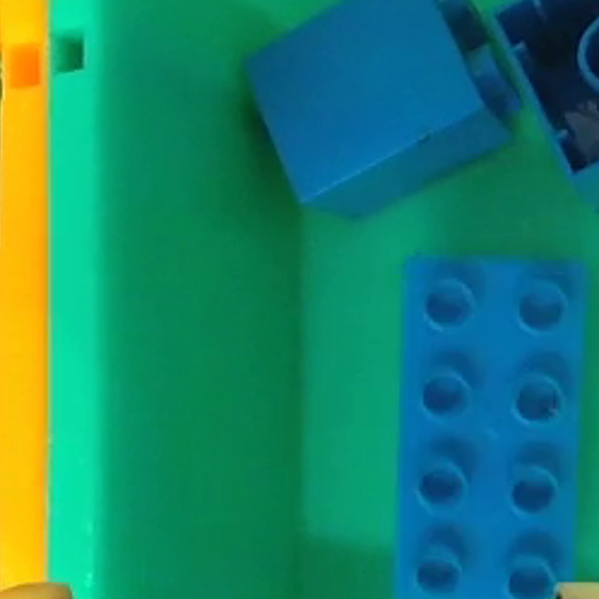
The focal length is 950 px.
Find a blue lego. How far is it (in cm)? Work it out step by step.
Position in the image: (491, 323)
Opposite edges: (399, 433), (577, 439)
Size in pixels = √((577 − 399)² + (439 − 433)²) = 178 px
Actual size ≈ 3.2 cm
Distance = focal length × actual size / size in pixels = 950 × 3.2 / 178 = 17.1 cm
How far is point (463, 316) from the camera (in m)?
0.175
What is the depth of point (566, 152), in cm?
15.7
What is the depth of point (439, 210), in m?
0.199
